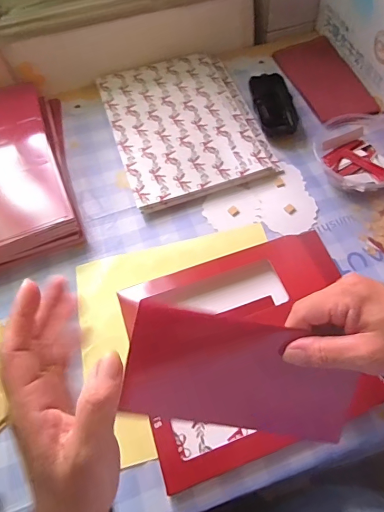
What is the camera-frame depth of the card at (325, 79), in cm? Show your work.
Opposite edges: (273, 54), (379, 111)
Actual size across the view ≈ 18.3 cm
Size in pixels = √((379 − 273)² + (111 − 54)²) = 120 px
Focal length ≈ 390 px
Distance = focal length × actual size / size in pixels = 390 × 18.3 / 120 = 59.5 cm
